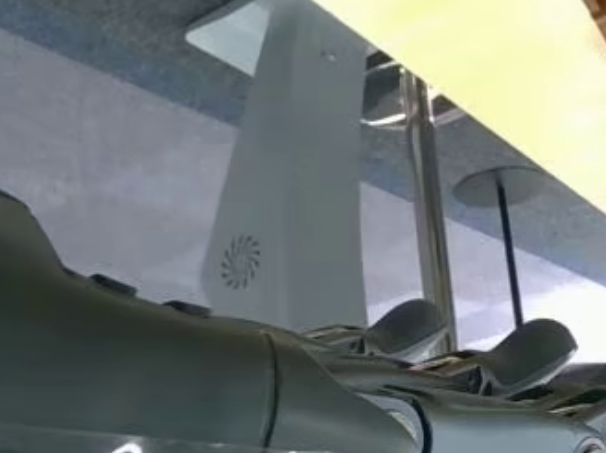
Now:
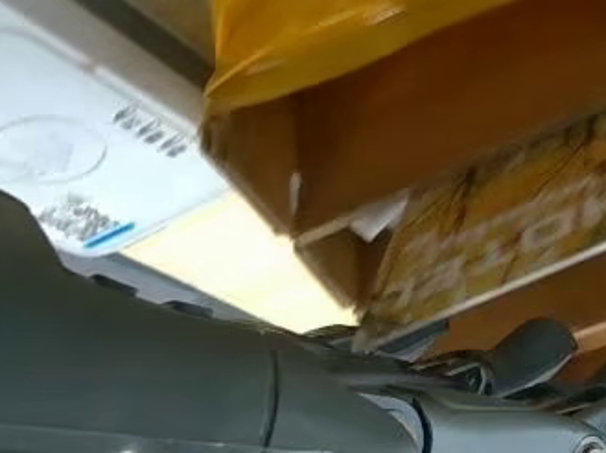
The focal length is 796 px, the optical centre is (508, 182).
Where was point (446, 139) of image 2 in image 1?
out of view
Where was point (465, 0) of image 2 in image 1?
out of view
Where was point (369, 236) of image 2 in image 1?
out of view
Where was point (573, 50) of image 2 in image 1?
out of view
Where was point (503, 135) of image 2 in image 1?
out of view
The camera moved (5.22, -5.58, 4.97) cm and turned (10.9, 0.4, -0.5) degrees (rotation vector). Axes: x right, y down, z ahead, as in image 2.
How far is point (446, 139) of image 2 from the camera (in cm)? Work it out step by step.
In image 1: out of view, so can't triangulate
Estimated depth ≈ 17.4 cm
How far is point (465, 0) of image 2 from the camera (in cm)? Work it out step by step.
In image 1: out of view, so can't triangulate
Estimated depth ≈ 15.5 cm
